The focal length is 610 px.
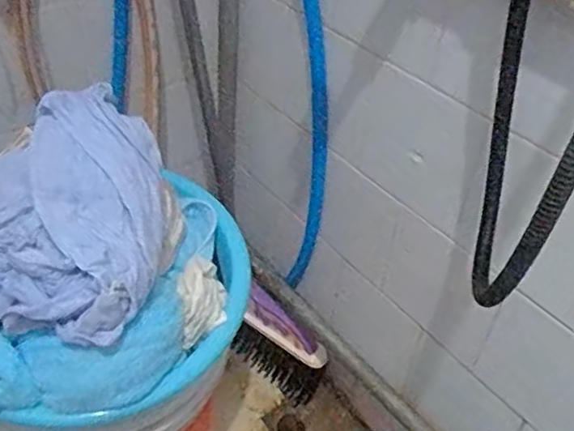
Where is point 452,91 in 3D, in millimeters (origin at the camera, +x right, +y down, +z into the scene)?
(158, -118, 597)

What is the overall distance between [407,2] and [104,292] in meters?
0.393

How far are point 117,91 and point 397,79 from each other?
0.403 metres

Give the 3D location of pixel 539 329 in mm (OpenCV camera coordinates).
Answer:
(251, 113, 626)

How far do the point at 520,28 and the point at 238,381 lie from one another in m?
0.733

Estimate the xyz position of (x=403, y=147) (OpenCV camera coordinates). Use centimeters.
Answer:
(12.6, -7.4, 67.3)

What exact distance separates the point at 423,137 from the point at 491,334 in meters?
0.224

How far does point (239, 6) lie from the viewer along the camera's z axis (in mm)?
819

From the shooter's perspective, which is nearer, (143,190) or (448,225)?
(143,190)

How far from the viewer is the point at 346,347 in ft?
2.930

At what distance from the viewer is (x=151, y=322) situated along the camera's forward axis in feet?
1.791

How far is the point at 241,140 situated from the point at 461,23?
1.464 ft

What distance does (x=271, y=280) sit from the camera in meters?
0.966

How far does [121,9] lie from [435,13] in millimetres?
406

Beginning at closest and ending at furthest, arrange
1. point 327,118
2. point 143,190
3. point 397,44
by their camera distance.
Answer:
point 143,190 → point 397,44 → point 327,118

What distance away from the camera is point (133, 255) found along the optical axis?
1.716 feet

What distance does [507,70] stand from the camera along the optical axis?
0.498 metres

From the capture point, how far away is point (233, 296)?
0.652 meters

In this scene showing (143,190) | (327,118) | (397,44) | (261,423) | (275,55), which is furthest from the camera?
(261,423)

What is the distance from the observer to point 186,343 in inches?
23.38

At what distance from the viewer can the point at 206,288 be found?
601mm

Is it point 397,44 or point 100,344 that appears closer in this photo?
point 100,344

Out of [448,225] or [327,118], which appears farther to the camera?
[327,118]
